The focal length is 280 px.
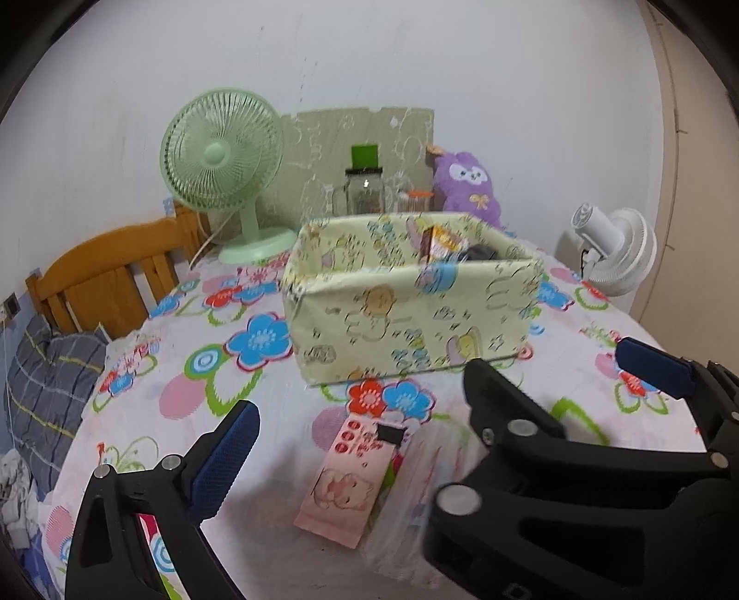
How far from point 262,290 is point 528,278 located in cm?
33.0

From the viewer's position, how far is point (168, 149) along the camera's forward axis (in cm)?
30.1

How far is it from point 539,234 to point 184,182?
893 mm

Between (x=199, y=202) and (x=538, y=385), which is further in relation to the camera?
(x=199, y=202)

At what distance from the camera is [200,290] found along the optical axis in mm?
399

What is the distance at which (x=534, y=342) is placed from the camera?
257 millimetres

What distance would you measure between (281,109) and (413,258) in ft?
1.601

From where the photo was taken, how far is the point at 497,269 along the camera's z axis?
0.181 meters

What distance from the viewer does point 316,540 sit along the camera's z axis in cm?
12.5

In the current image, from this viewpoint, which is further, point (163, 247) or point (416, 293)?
point (163, 247)

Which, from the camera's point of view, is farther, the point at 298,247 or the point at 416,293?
the point at 298,247

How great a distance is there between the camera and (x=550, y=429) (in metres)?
0.059

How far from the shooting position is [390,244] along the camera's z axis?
0.311m

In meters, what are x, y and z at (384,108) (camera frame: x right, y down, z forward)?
(0.027, -0.477, 0.502)

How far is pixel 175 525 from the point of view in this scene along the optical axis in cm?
4.2

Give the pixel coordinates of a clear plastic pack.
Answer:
(416, 499)

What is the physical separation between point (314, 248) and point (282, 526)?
0.256 meters

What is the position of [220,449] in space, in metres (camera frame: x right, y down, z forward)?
(-0.049, 0.041, 0.076)

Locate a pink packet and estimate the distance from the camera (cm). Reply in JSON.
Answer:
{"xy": [347, 485], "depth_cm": 14.8}
